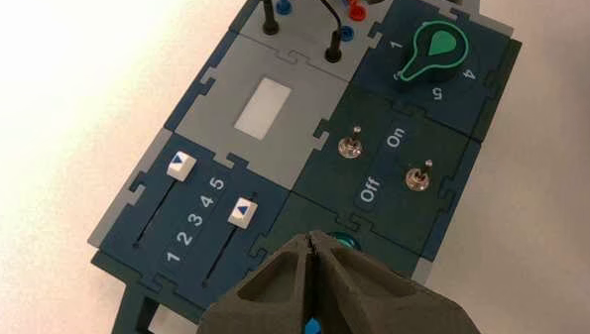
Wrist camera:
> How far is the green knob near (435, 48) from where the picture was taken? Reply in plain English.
Seen from the camera, the green knob near (435, 48) lies at a depth of 32.6 centimeters.
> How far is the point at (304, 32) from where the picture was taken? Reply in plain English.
Seen from the camera, the point at (304, 32) lies at a depth of 35.3 centimeters.
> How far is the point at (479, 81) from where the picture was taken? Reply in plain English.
Seen from the camera, the point at (479, 81) lies at a depth of 34.1 centimeters.
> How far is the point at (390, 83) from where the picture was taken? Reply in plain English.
Seen from the camera, the point at (390, 83) lies at a depth of 33.9 centimeters.
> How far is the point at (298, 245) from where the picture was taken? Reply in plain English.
Seen from the camera, the point at (298, 245) lies at a depth of 12.3 centimeters.
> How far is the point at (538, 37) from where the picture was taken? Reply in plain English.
Seen from the camera, the point at (538, 37) lies at a depth of 46.0 centimeters.
